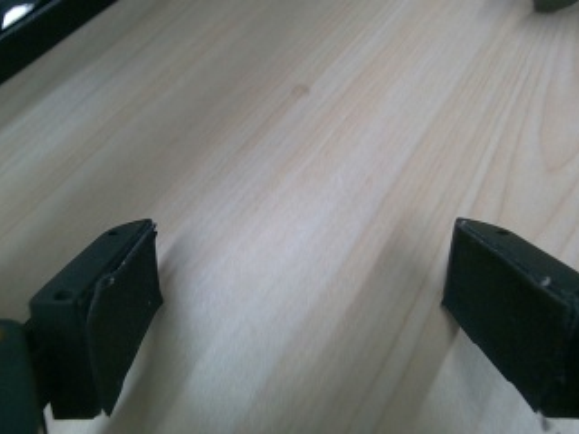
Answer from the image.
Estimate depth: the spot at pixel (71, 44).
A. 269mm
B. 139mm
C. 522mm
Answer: B
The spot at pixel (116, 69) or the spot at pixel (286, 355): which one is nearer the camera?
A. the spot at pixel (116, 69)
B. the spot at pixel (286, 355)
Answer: B
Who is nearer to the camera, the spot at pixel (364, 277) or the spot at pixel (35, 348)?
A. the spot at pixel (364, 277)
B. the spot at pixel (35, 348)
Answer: B
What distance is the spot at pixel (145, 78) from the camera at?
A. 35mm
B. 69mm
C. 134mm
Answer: C
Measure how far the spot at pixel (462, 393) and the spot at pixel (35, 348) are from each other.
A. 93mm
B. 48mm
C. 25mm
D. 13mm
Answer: A
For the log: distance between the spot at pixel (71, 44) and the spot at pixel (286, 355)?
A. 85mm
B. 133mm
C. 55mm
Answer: B
